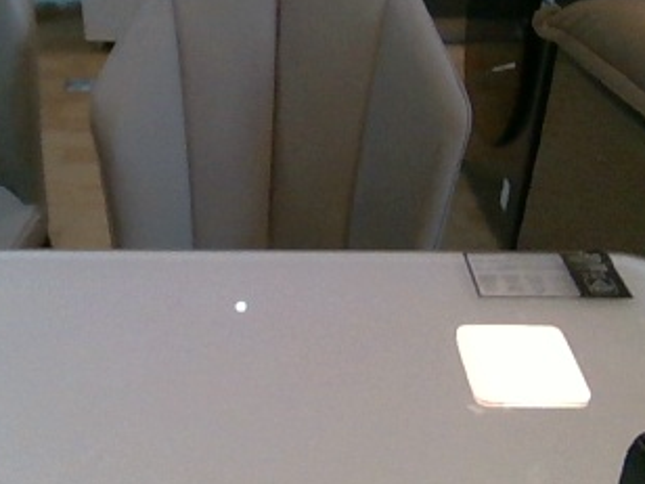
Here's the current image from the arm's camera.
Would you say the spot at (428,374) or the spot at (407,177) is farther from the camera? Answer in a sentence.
The spot at (407,177) lies farther out.

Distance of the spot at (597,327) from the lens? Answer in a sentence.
That's 75.4 centimetres.

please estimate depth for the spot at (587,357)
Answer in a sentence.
I'd say 71.8 centimetres.

